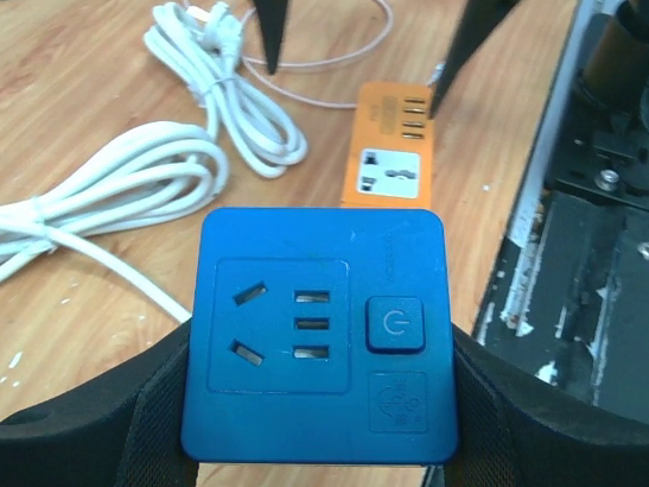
Question: Can you tell how far point (456, 182) is from the camera?
Answer: 33.2 centimeters.

Question: For my depth test, please say which of point (48, 45) and point (534, 405) is the farther object.
Answer: Point (48, 45).

Question: closest to cam between point (521, 78) and point (529, 266)?
Answer: Point (529, 266).

Question: how far away is point (51, 213) from the camera in this shot
Answer: 27.3 centimeters.

